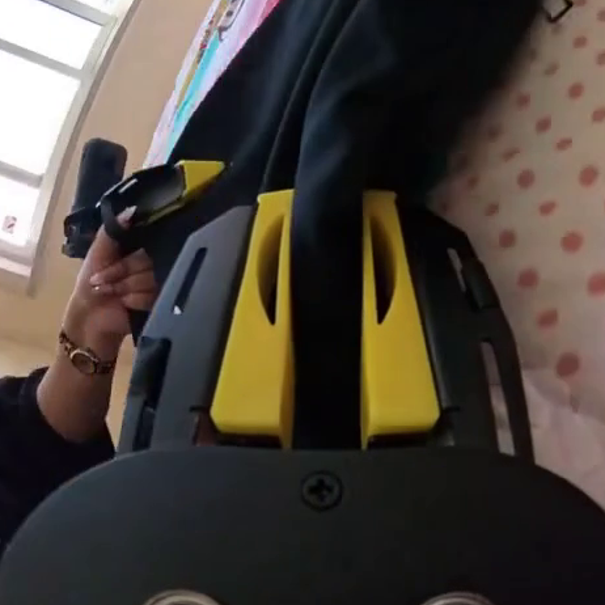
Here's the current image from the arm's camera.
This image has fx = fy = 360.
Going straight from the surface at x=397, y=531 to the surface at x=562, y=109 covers 16.0 centimeters.
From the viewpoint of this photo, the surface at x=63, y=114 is 118.3 centimeters away.
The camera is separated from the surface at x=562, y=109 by 11.4 centimeters.
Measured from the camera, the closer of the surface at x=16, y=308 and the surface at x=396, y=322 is the surface at x=396, y=322.
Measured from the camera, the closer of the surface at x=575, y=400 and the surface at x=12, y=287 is the surface at x=575, y=400.
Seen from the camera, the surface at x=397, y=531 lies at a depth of 4.8 centimeters.
